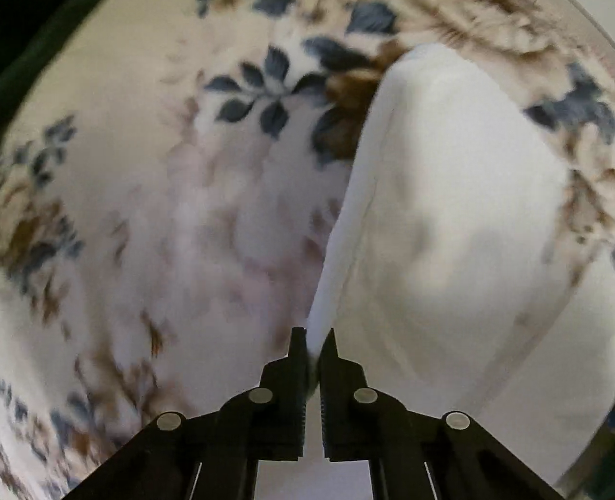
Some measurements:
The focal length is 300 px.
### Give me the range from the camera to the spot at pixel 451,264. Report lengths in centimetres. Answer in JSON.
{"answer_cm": 13.9}

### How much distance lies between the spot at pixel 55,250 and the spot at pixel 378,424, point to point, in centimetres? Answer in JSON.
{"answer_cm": 23.6}

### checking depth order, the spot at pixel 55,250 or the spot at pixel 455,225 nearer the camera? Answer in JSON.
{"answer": "spot at pixel 455,225"}

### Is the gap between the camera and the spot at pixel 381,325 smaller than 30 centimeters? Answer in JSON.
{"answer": true}

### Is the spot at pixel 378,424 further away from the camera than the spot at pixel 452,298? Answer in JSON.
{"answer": false}

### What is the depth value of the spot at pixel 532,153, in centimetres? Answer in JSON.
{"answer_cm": 14.0}

